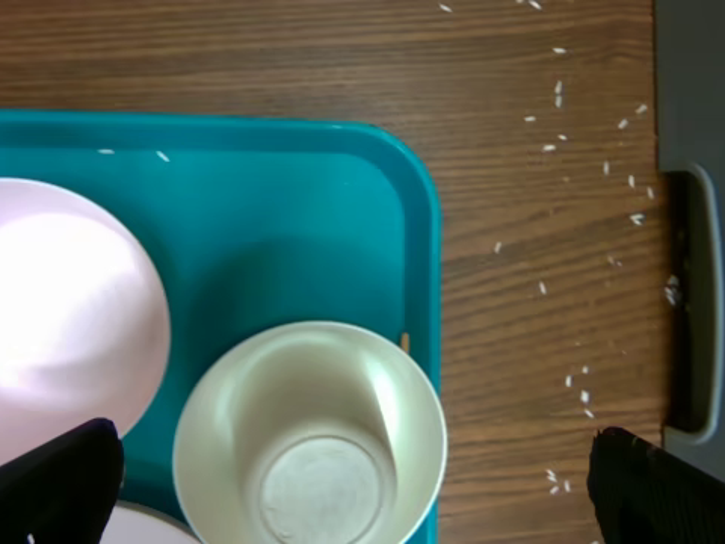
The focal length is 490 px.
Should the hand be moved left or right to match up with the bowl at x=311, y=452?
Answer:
The bowl at x=311, y=452? left.
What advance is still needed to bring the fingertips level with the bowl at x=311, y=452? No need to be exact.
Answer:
That'd be 6 centimetres.
